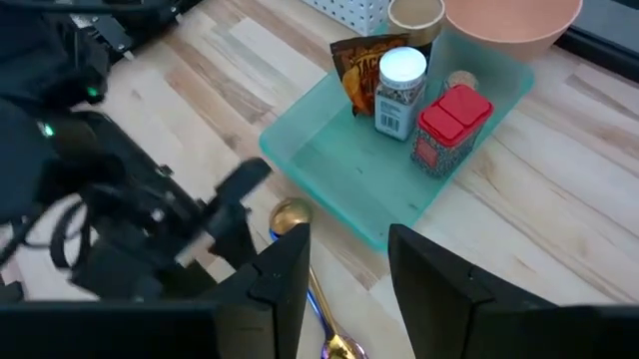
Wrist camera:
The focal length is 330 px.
The seasoning packet @ (x=357, y=51) lies to the gripper's right.
Seen from the wrist camera, the white-lidded jar @ (x=402, y=63) is offset from the fingertips by 7 centimetres right.
For a straight-on approach to the red-lidded jar @ (x=451, y=121), shift the end effector 11 centimetres right and 0 centimetres up.
